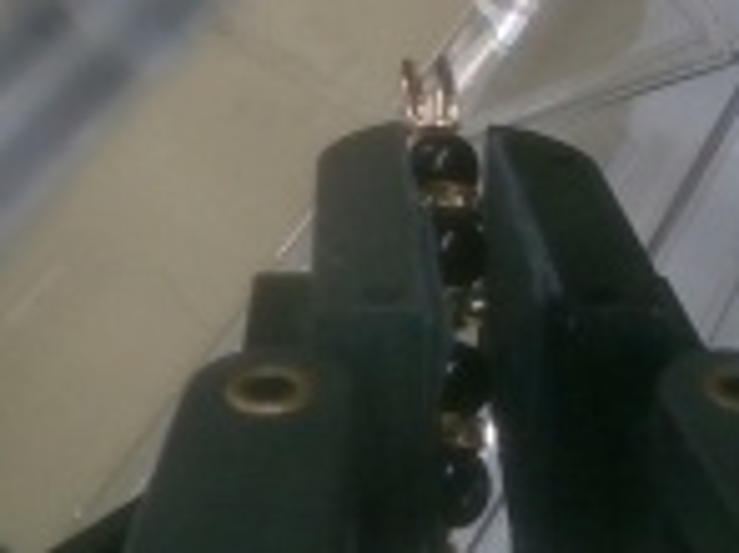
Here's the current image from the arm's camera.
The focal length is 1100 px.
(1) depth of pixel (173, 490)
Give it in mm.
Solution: 62 mm
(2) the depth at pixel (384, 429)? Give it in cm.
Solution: 7.9 cm
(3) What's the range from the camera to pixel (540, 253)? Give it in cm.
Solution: 8.8 cm
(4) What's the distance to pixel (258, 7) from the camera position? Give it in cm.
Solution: 23.7 cm
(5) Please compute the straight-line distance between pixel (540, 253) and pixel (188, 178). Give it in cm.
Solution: 14.0 cm
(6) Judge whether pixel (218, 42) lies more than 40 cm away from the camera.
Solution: No
